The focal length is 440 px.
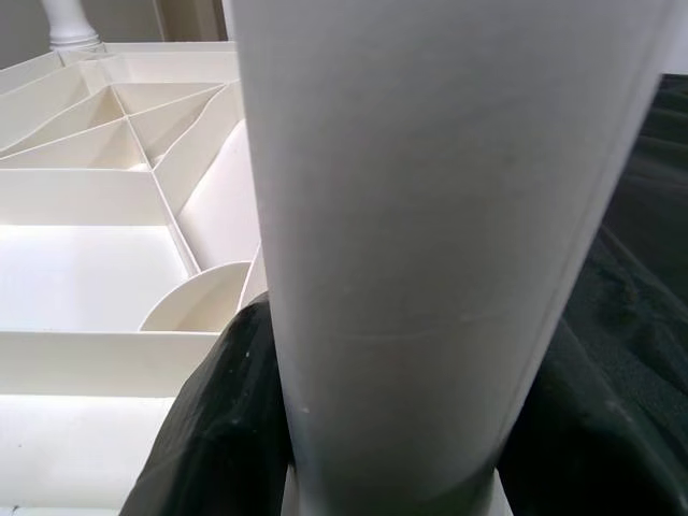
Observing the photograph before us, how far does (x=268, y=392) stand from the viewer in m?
0.06

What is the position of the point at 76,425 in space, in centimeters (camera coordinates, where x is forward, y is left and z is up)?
(14.0, 8.7, -5.6)

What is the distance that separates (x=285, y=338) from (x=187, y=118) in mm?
306

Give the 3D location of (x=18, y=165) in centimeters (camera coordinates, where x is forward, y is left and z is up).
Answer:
(25.3, 19.1, 5.1)

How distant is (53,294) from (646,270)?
0.28 metres

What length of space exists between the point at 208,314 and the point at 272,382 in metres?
0.11

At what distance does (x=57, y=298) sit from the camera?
19.5cm

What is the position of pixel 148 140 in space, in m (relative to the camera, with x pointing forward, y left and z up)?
(0.296, 0.134, 0.077)

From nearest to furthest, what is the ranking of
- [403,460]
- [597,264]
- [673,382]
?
[403,460] → [673,382] → [597,264]

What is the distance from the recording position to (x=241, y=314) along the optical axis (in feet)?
0.24

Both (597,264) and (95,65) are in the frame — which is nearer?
(597,264)

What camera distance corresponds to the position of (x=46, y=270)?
213 mm

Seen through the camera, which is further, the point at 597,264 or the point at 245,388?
the point at 597,264

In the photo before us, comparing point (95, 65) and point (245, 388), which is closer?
point (245, 388)

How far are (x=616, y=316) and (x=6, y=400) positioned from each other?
0.23 metres

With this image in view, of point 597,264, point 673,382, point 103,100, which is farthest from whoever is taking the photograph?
point 103,100

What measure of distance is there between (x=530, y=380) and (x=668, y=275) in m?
0.20

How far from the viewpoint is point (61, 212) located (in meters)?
0.24

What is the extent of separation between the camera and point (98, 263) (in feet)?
0.71

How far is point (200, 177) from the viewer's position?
0.29 m

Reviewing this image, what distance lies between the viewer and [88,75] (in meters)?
0.42

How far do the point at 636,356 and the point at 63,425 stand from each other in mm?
205

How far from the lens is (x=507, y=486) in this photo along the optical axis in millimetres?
62
